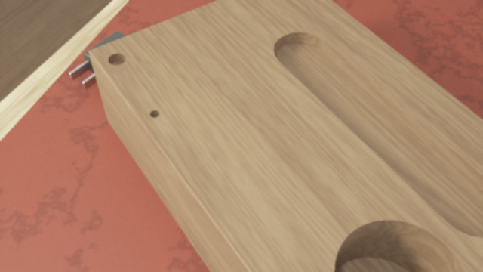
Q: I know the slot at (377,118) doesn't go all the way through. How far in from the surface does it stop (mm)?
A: 8 mm
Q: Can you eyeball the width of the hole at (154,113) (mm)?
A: 5 mm
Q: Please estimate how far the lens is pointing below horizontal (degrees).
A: 51°
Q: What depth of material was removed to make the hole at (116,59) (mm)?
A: 6 mm
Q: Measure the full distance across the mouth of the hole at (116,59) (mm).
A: 9 mm
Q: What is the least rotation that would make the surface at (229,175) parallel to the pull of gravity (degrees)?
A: 90°
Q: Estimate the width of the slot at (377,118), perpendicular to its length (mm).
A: 31 mm
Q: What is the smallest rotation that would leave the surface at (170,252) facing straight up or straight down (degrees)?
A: 0°
